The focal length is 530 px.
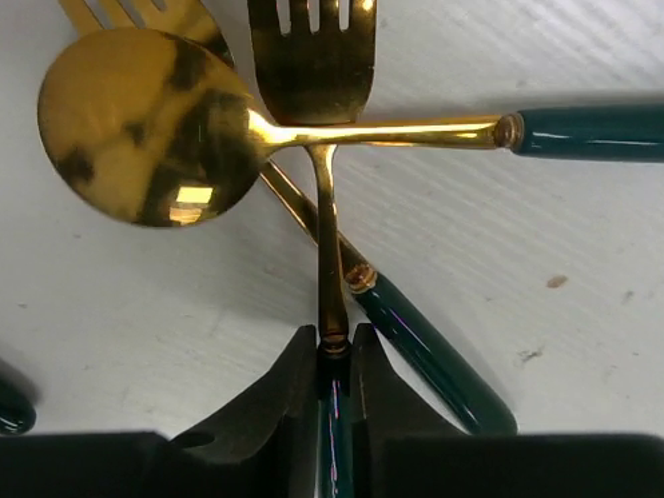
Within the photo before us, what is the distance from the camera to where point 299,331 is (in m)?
0.14

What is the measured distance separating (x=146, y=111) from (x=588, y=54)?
104mm

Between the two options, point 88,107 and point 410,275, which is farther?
point 410,275

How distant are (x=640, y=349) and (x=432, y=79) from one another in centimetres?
11.4

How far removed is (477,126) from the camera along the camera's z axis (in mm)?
125

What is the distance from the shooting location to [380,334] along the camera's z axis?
156mm

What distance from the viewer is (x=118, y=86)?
10.7cm

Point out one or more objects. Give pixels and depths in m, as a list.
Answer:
- gold fork (311, 38): 0.114 m
- gold spoon (148, 124): 0.110 m

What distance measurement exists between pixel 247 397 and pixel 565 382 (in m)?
0.12

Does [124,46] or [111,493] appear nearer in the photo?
[111,493]

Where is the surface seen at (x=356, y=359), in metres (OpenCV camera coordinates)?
(0.005, 0.024, 0.114)

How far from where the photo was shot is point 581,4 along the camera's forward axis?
122mm

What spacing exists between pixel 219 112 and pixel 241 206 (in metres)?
0.03

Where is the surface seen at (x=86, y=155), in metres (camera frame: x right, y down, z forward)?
(-0.050, -0.019, 0.111)

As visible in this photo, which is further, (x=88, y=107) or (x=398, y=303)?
(x=398, y=303)

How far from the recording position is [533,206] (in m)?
0.14

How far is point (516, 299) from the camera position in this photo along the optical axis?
15.7 centimetres

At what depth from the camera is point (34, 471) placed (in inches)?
1.29
